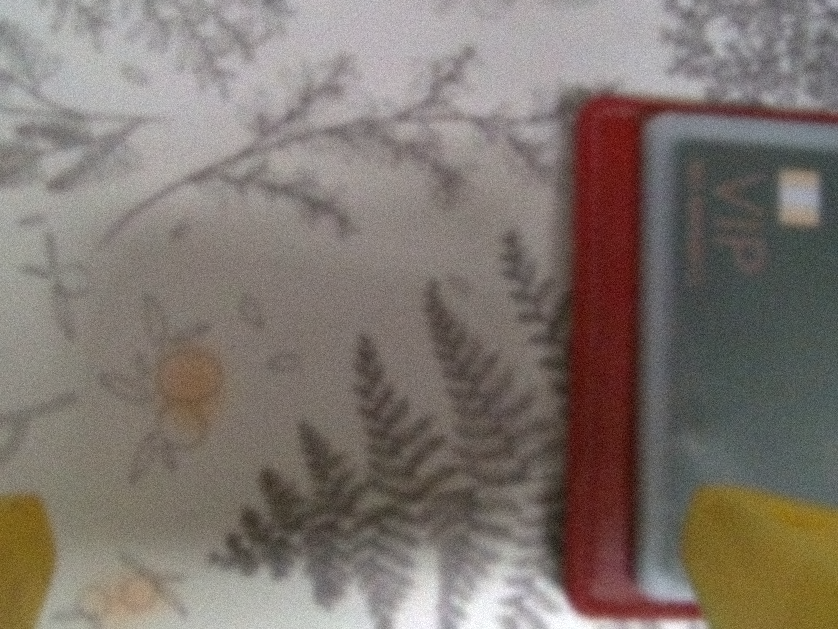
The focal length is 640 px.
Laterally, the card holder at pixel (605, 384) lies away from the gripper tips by forty-eight millimetres to the right.
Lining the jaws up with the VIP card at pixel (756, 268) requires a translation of seventy-seven millimetres to the right and twenty millimetres up.
